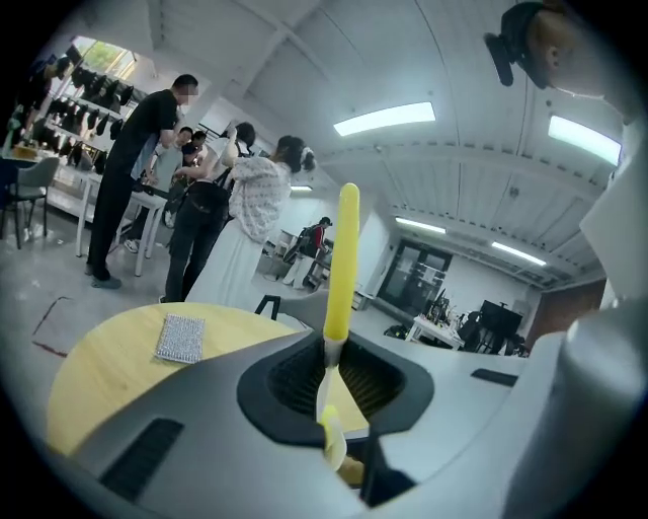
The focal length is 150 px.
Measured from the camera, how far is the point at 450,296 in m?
3.660

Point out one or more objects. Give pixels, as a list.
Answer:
- yellow brush handle [344,253]

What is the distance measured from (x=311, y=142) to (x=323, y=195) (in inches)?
74.59

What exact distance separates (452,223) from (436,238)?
132.6 centimetres

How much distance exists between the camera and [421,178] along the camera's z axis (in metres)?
2.333

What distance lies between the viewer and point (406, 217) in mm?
3558

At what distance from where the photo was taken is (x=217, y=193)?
2.882 ft

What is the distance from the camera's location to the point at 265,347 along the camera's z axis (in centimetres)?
7.1

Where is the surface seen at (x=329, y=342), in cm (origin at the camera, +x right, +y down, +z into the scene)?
(0.2, 5.0, 8.2)

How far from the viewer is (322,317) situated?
0.920 meters

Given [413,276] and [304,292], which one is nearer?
[304,292]

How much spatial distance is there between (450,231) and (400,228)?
1601 millimetres

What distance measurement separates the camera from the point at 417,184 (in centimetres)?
255.4

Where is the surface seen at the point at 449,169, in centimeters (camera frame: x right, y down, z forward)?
(188.6, -133.3, 178.8)

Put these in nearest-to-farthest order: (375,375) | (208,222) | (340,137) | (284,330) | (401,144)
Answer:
(375,375)
(284,330)
(208,222)
(401,144)
(340,137)

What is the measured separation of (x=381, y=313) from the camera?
4.308 meters

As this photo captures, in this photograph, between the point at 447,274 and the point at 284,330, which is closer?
the point at 284,330

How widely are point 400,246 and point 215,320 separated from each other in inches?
214.90
